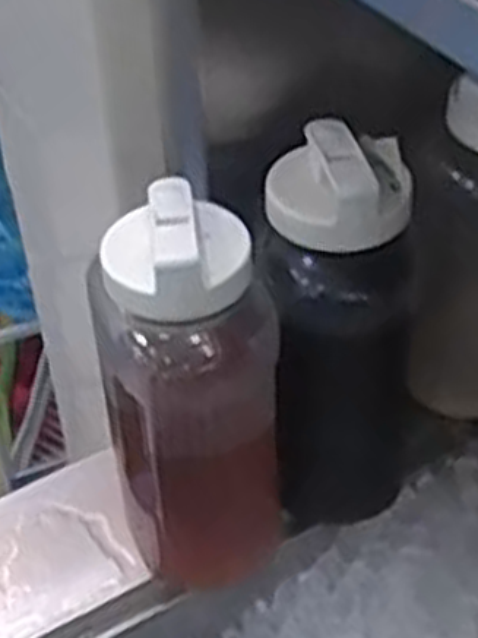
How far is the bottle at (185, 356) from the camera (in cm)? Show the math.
Endpoints: (164, 176), (229, 582)
Real span: about 26.4 cm
Span in the image = sqrt((229 - 164)^2 + (582 - 176)^2) = 411 px
Focal length: about 1110 px
Depth = focal length * real span / span in the image = 1110 * 26.4 / 411 = 71.3 cm
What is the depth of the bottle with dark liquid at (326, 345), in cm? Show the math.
Endpoints: (334, 117), (334, 524)
Real span: about 27.2 cm
Span in the image = 524 - 117 = 407 px
Depth = focal length * real span / span in the image = 1110 * 27.2 / 407 = 74.2 cm
